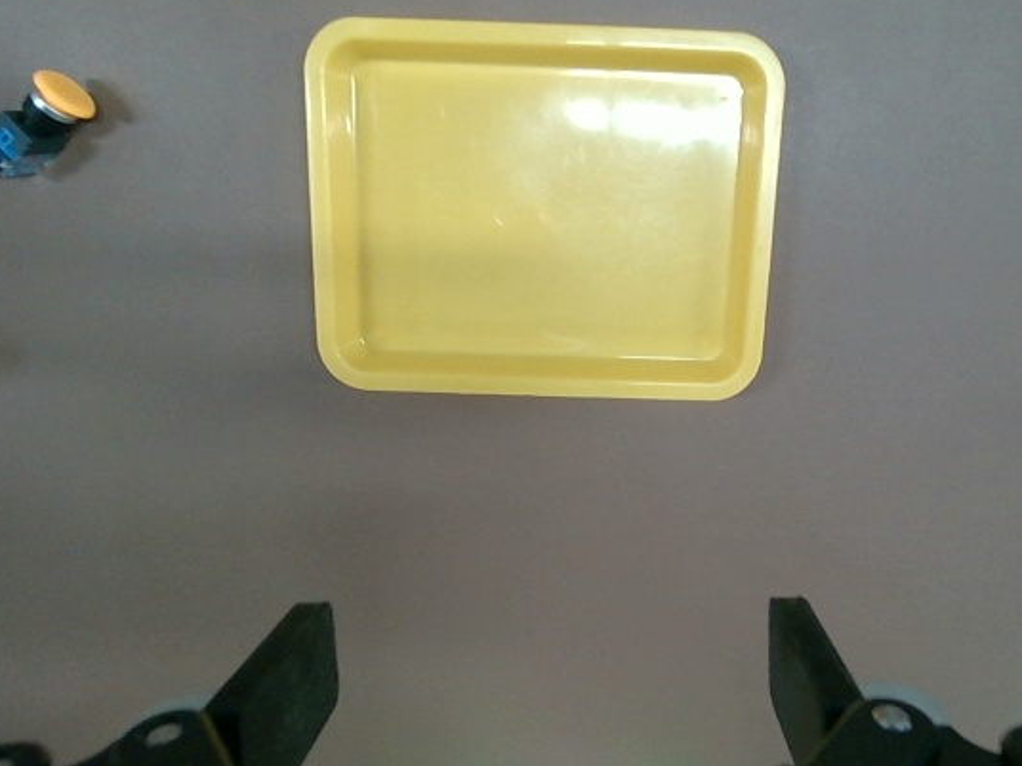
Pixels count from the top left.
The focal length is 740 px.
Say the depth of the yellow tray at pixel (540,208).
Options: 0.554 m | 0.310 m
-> 0.554 m
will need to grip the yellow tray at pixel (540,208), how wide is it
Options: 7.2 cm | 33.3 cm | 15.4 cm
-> 33.3 cm
